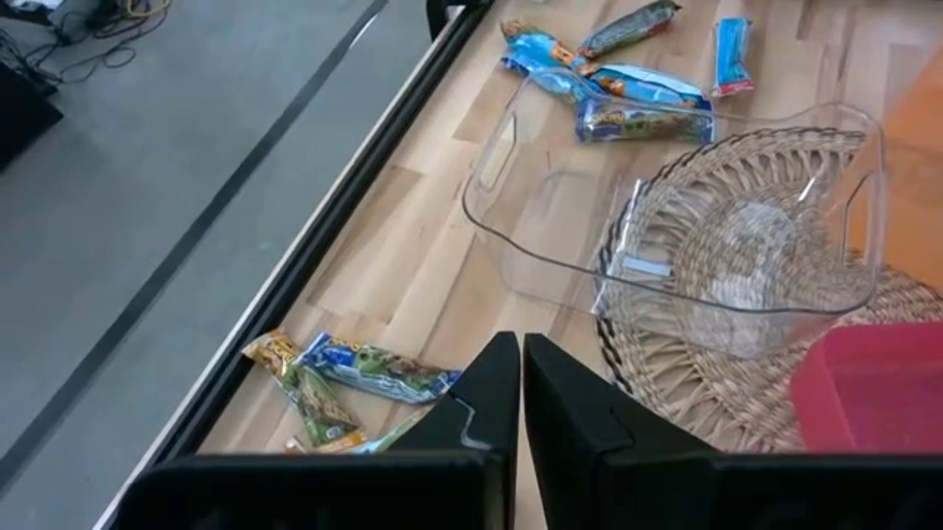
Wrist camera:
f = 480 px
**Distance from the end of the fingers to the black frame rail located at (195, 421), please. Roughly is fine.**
15 inches

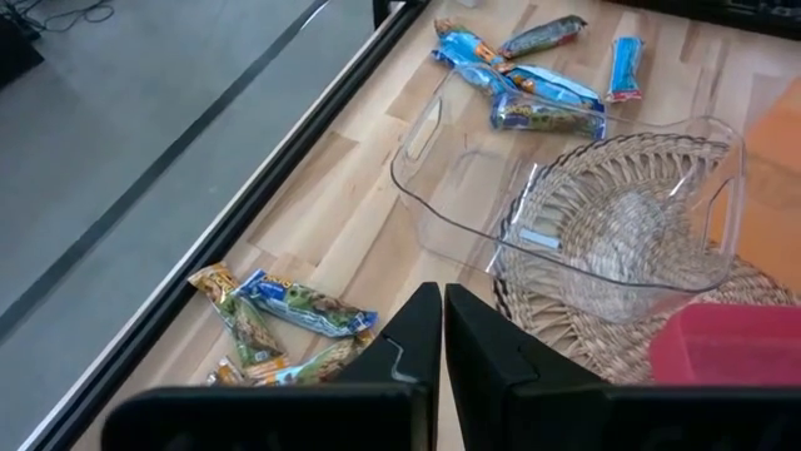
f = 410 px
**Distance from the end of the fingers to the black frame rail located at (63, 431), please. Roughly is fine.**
16 inches

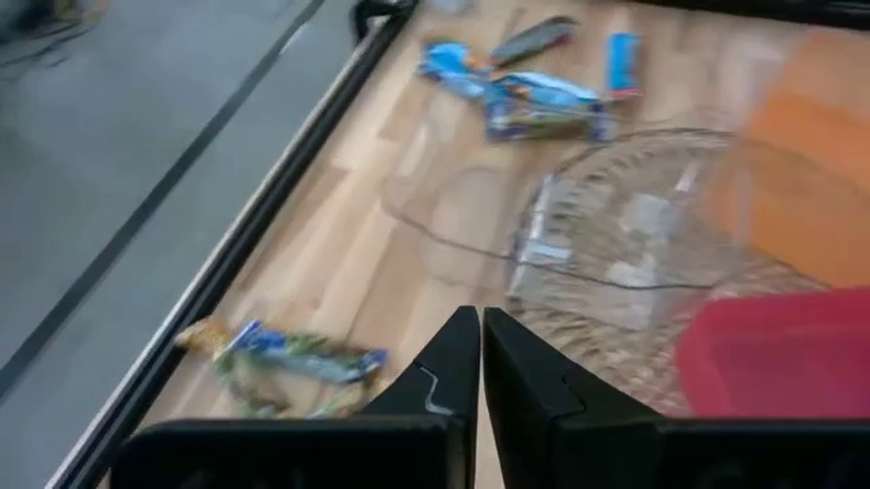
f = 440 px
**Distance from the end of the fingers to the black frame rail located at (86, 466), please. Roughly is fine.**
16 inches

